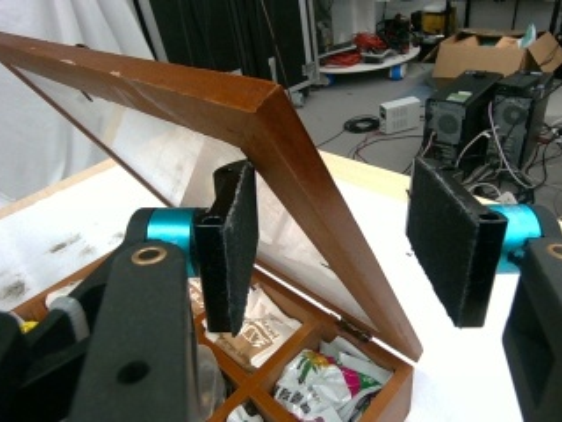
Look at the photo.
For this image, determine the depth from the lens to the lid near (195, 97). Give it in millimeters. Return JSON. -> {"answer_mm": 98}
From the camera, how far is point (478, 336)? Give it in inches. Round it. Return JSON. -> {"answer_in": 11}
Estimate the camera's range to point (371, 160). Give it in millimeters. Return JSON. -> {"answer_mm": 1901}
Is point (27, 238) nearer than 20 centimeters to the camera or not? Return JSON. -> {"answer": false}
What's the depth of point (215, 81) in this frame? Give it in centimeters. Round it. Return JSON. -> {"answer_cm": 10}
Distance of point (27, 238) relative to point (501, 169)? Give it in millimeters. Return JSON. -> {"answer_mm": 1643}
